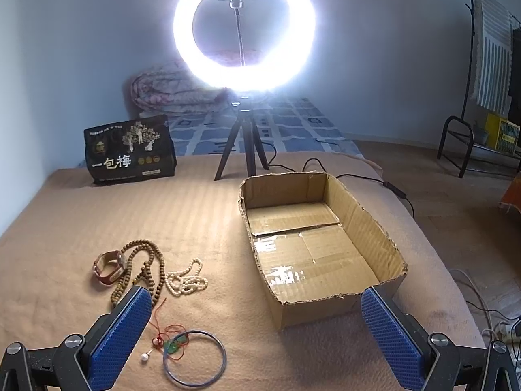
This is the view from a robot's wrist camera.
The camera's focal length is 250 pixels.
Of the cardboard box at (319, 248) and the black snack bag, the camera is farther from the black snack bag.
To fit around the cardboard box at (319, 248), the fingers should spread 0.185 m.
